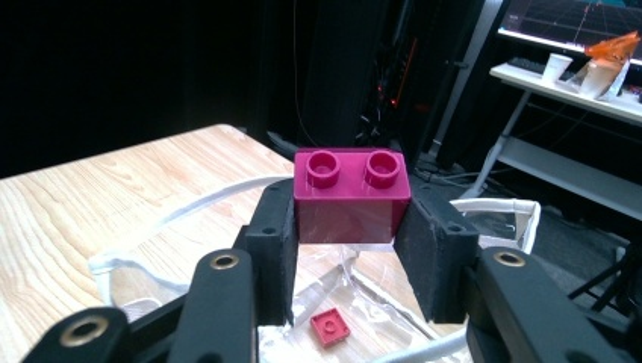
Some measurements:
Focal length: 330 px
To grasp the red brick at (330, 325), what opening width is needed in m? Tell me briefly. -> Close to 0.034 m.
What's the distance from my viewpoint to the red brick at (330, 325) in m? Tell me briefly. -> Roughly 0.341 m.
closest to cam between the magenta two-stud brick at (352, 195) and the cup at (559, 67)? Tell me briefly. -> The magenta two-stud brick, by the look of it.
